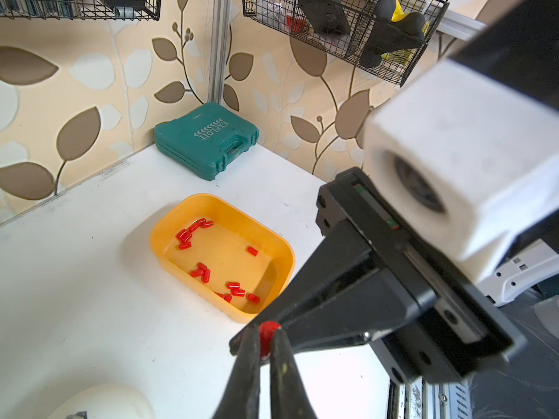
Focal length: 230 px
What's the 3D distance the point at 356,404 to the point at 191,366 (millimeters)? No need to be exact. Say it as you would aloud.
Two hundred sixty-one millimetres.
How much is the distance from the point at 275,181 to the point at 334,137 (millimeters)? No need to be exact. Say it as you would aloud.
Two hundred twenty-three millimetres.
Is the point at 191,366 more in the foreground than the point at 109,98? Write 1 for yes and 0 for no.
1
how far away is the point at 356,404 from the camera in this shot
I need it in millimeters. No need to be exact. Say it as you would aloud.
Three hundred seventy-five millimetres.
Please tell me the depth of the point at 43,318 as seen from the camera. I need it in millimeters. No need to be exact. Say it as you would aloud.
Three hundred seventeen millimetres.
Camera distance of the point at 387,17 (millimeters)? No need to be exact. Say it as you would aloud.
Three hundred ninety-five millimetres.
